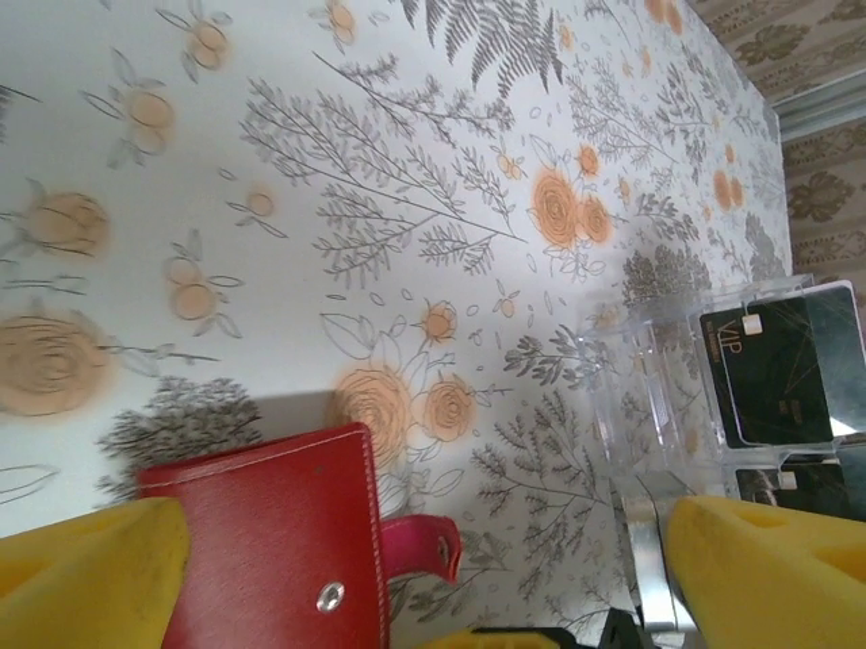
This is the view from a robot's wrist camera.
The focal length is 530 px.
Looking at the gripper, is the holder at 271,540 off to its left or its right?
Answer: Left
Vertically, in the gripper's view, how far is the holder at 271,540 from the jaws' center line, in m?
Answer: Down 0.051 m
Depth of the holder at 271,540 from the viewer, in m?
Answer: 0.153 m
